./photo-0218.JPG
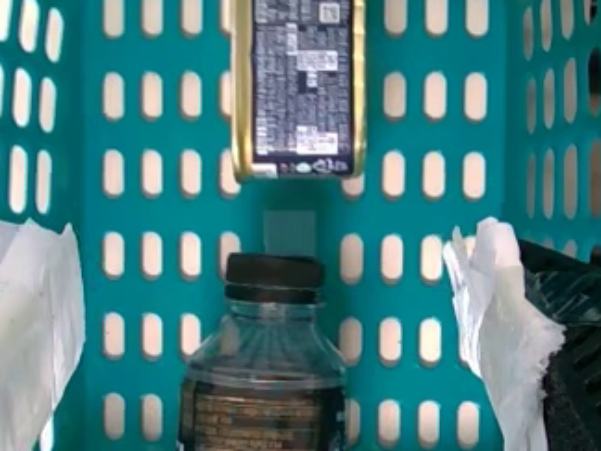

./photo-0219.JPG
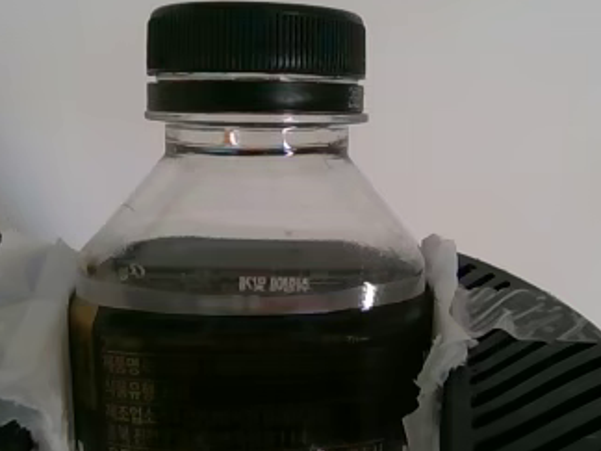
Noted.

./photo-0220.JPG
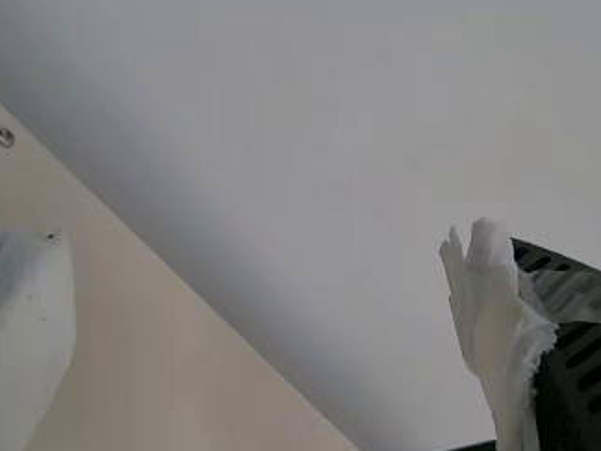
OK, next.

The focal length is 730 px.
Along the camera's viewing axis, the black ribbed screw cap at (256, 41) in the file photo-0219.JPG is 10 centimetres out.
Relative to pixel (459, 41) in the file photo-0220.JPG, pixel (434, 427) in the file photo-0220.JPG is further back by 27 centimetres.
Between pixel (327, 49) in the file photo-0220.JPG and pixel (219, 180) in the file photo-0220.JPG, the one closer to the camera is pixel (327, 49) in the file photo-0220.JPG.
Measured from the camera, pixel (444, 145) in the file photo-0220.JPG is 52 centimetres away.
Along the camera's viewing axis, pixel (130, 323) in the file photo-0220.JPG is 53 centimetres out.
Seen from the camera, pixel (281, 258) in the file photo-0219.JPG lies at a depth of 10 centimetres.
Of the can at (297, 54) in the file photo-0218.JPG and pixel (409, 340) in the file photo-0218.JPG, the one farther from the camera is pixel (409, 340) in the file photo-0218.JPG.
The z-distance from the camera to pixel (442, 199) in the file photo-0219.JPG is 68 centimetres.
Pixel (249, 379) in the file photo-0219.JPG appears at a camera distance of 9 centimetres.
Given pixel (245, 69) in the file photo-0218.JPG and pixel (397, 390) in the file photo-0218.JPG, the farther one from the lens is pixel (397, 390) in the file photo-0218.JPG.
